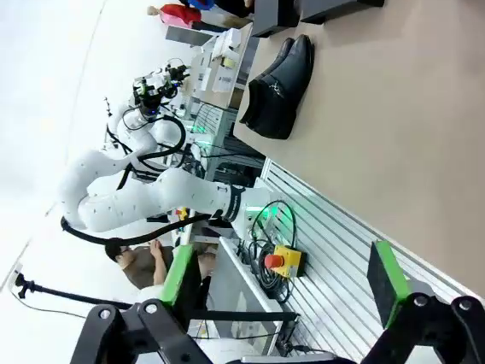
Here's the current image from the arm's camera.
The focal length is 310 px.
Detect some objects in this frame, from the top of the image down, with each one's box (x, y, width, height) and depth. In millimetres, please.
white box: [224, 28, 17, 21], 2040 mm
white box: [212, 32, 14, 28], 2377 mm
black leather shoe: [247, 35, 67, 104], 704 mm
black leather shoe: [240, 38, 55, 87], 777 mm
white box: [213, 66, 22, 26], 2152 mm
white box: [199, 68, 13, 23], 2746 mm

